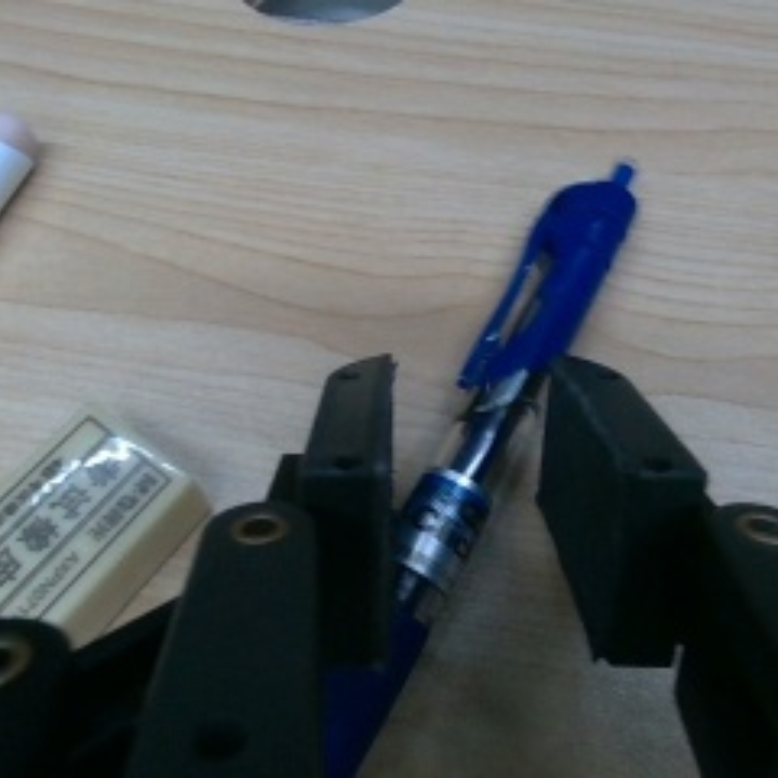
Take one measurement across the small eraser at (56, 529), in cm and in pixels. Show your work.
Physical span ~ 2.3 cm
Edges: (11, 484), (127, 601)
Span in pixels = sqrt((127 - 11)**2 + (601 - 484)**2) = 165 px
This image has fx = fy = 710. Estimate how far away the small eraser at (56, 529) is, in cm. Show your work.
Depth = focal length * physical span / span in pixels = 710 * 2.3 / 165 = 9.9 cm
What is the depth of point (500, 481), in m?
0.100
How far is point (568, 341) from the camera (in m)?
0.109
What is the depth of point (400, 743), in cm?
9.2
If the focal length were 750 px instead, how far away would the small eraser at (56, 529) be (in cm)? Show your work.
Depth = focal length * physical span / span in pixels = 750 * 2.3 / 165 = 10.5 cm
